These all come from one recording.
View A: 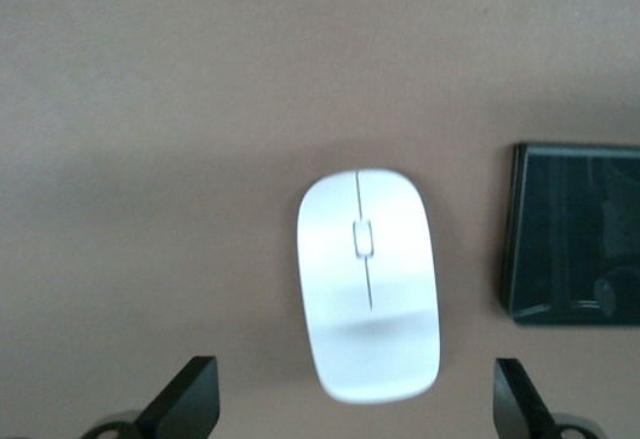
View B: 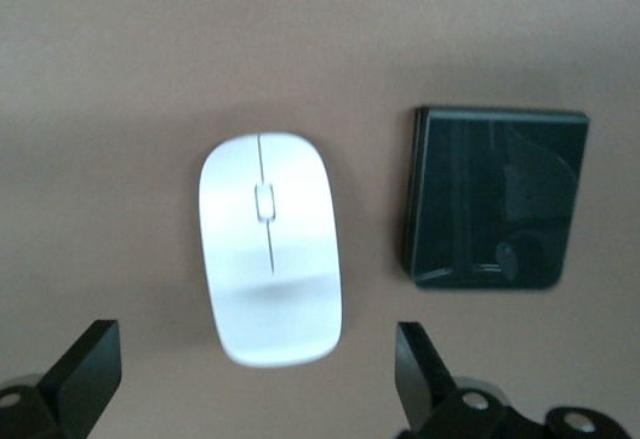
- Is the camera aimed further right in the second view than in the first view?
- yes
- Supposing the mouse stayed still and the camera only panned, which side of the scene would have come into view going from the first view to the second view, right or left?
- right
